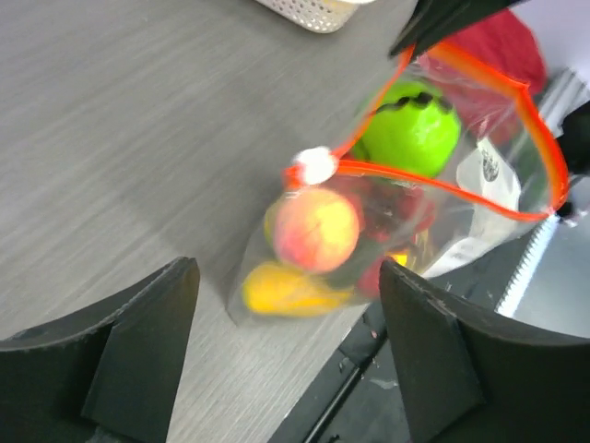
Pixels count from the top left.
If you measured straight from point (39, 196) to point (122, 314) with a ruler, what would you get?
About 33.0cm

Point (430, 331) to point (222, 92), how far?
About 41.9cm

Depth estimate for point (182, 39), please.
About 44.8cm

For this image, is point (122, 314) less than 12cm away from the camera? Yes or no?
Yes

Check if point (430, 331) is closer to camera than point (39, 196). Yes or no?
Yes

